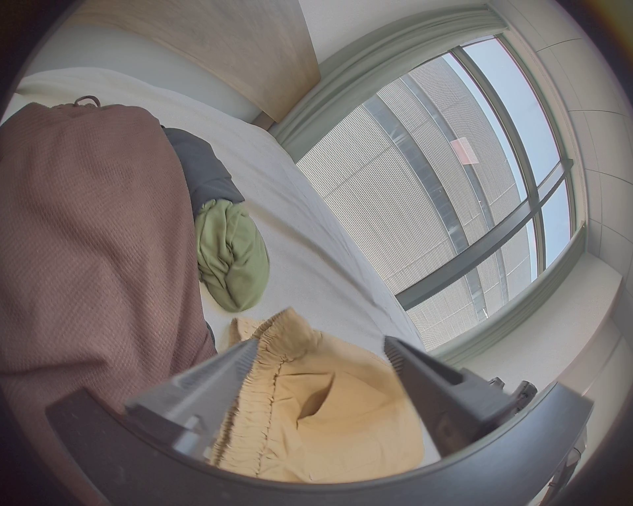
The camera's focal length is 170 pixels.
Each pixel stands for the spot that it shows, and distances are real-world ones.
What's the as-the-crow-flies distance from pixel (x=412, y=199) to pixel (x=361, y=117)? Roughly is fine. Don't use digits.
=> Sixty-seven centimetres
Quick check: how far is pixel (x=193, y=242) from pixel (x=443, y=297)? Roughly is fine. Don't use digits.
=> One hundred eighty-one centimetres
whether pixel (x=205, y=211) is farther from the viewer than pixel (x=371, y=231)
=> Nope
How far away from the viewer does pixel (x=443, y=297) sit? Roughly is fine. Don't use digits.
=> One hundred thirty-three centimetres
Range to pixel (x=193, y=242)? Roughly is fine. Don't use digits.
=> Thirteen centimetres
How far is pixel (x=385, y=169) located from pixel (x=371, y=231)? Roughly is fine. Don't use digits.
=> Forty-four centimetres
Please tell me the depth of pixel (x=385, y=169) as seen from the camera. Roughly is fine. Don't use digits.
=> One hundred three centimetres
